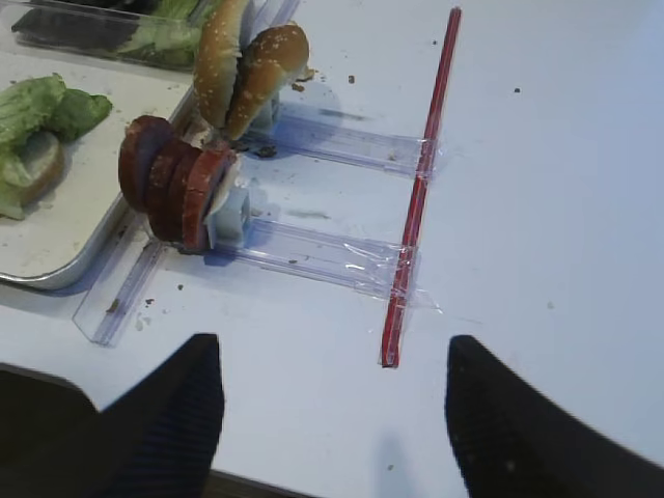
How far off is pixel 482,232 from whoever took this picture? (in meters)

Roughly 0.361m.

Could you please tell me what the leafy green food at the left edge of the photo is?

Lettuce

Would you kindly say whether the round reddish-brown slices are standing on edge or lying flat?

Standing on edge

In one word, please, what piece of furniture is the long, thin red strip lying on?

Table

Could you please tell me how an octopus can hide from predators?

An octopus can change its colour and skin texture to blend in with its surroundings.

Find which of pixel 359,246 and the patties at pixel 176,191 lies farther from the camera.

It's pixel 359,246.

